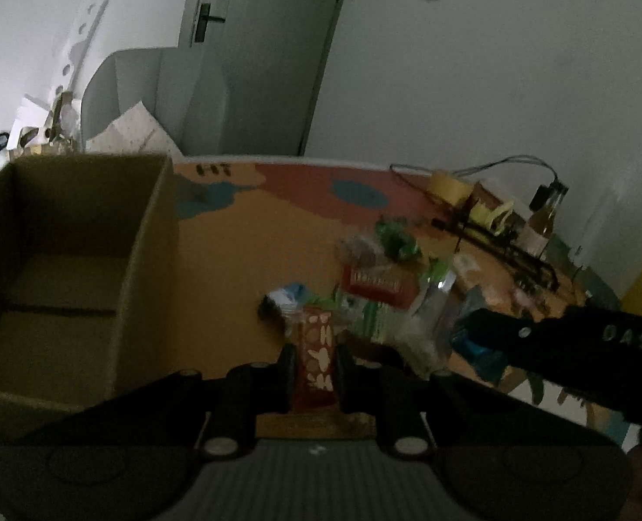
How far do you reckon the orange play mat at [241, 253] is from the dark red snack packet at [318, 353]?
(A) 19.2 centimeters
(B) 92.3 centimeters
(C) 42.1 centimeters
A
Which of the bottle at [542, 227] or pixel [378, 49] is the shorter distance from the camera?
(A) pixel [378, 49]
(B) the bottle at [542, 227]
B
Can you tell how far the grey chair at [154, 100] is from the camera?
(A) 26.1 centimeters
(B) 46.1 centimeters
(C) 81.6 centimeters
C
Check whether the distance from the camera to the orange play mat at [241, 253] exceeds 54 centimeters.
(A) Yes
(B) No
B
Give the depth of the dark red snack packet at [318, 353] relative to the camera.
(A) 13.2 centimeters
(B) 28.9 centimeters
A
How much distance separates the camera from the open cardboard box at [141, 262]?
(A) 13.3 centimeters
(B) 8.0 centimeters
A
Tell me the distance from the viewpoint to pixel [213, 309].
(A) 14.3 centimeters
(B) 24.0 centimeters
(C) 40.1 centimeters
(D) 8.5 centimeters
B
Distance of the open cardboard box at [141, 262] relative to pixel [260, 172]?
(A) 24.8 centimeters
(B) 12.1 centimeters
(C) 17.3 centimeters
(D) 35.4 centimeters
D
